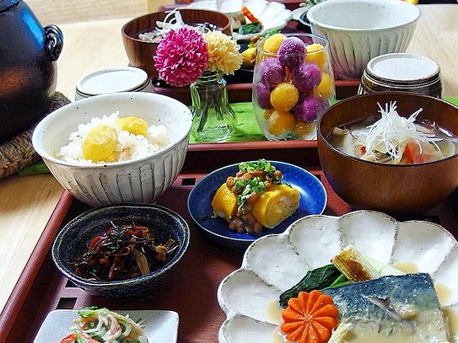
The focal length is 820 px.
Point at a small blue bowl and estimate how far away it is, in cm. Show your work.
Position in the image: (243, 240)
Opposite edges: (191, 215), (325, 191)
Size in pixels = sqrt((325 - 191)^2 + (215 - 191)^2) = 136 px
Physical size ≈ 11.1 cm
Depth = focal length * physical size / size in pixels = 820 * 11.1 / 136 = 66.9 cm
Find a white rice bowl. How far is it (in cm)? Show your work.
Position in the image: (116, 173)
Opposite edges: (37, 152), (187, 142)
Size in pixels = sqrt((187 - 37)^2 + (152 - 142)^2) = 150 px
Physical size ≈ 11.6 cm
Depth = focal length * physical size / size in pixels = 820 * 11.6 / 150 = 63.4 cm
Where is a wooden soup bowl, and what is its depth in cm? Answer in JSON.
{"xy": [393, 176], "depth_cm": 59.1}
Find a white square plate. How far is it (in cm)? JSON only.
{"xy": [62, 327], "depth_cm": 55.2}
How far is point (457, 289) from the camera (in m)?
0.56
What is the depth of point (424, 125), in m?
0.65
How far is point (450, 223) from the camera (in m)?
0.65
